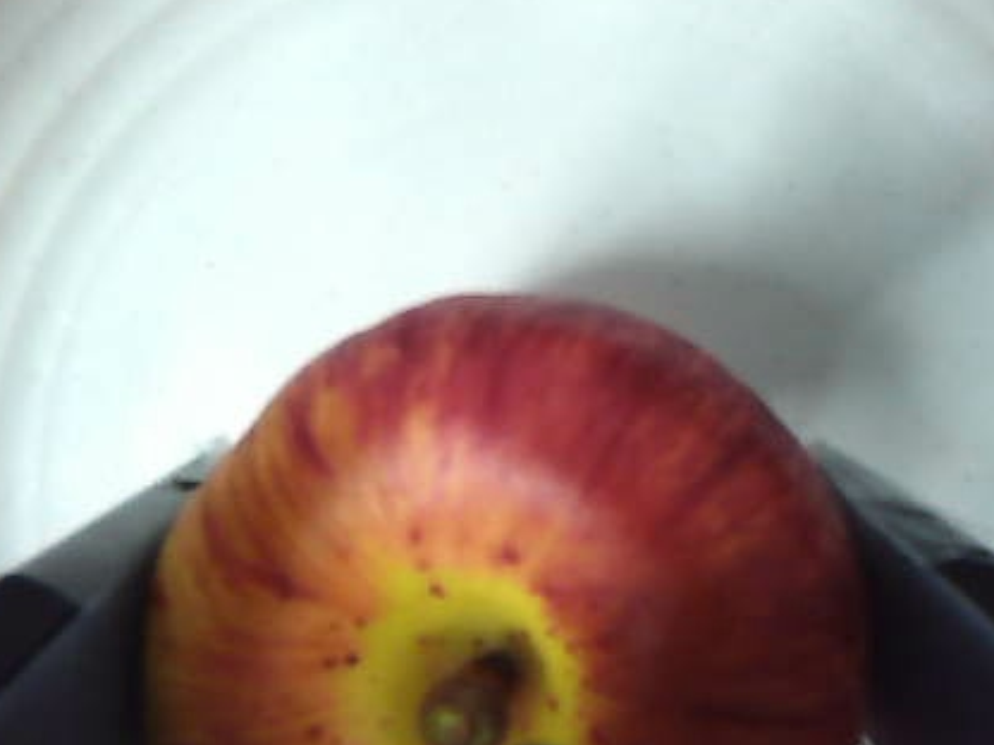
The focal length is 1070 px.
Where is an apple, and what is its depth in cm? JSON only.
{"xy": [514, 524], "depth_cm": 8.5}
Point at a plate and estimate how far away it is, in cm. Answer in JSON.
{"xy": [675, 27], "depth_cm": 14.5}
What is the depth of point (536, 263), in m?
0.156
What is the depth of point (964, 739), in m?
0.094
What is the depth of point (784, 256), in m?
0.152
